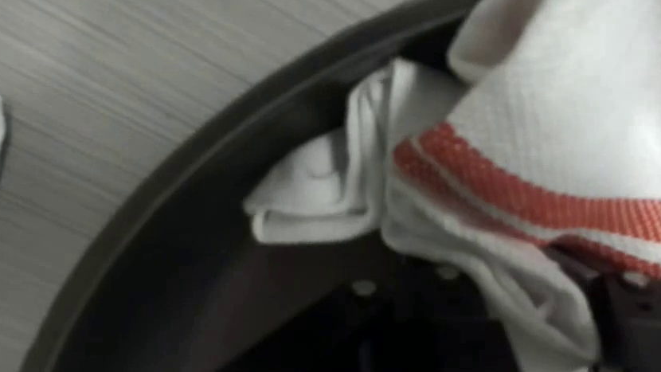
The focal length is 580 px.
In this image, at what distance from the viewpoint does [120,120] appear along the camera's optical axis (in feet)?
0.569

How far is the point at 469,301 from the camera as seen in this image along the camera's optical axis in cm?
11.3

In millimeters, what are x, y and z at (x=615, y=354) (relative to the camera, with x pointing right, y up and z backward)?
(53, -31, -106)

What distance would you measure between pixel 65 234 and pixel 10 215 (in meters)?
0.017

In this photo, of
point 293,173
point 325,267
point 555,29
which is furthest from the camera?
point 325,267

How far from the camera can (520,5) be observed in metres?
0.123

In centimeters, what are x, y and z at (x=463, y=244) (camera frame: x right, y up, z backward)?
(3.0, -1.3, -12.9)

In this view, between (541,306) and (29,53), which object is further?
(29,53)

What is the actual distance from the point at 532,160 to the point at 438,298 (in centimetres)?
3.7

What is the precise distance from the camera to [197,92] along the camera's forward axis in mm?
171

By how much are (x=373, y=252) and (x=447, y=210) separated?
5.3 cm

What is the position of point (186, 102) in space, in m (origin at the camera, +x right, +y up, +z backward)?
(-0.042, 0.024, -0.172)

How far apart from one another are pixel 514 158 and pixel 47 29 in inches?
5.14

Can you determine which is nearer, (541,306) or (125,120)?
(541,306)

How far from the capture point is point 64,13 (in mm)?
165

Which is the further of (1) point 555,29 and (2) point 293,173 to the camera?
(2) point 293,173

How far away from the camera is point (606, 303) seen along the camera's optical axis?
0.116m

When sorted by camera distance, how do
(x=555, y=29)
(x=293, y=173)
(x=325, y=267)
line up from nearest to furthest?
(x=555, y=29) → (x=293, y=173) → (x=325, y=267)

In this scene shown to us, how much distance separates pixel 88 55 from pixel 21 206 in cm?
5.1

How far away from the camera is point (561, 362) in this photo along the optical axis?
0.119 meters

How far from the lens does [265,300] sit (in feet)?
0.613

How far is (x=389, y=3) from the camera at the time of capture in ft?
0.540

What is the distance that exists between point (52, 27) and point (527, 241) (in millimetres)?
138
